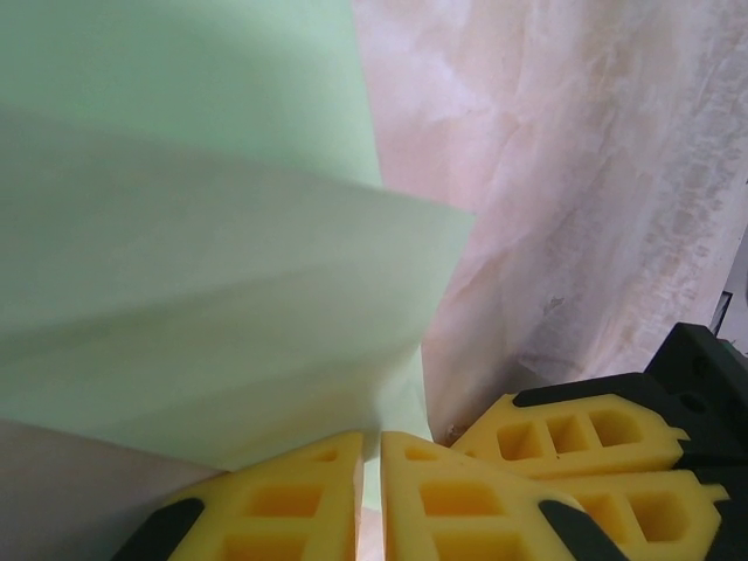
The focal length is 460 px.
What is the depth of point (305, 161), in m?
0.062
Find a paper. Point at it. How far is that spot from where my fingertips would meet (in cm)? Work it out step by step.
Where the fingertips would meet: at (370, 452), depth ≈ 9.4 cm
Paper: at (208, 309), depth ≈ 6.0 cm
Forward = object depth − fingertip depth = 6.0 − 9.4 = -3.4 cm
Right of the fingertips ≈ -2.1 cm
Down from the fingertips ≈ -3.1 cm
Total distance = √(forward² + right² + down²) = √((-3.4)² + (-2.1)² + (-3.1)²) = 5.1 cm
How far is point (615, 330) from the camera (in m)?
0.216
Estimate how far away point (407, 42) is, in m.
0.070
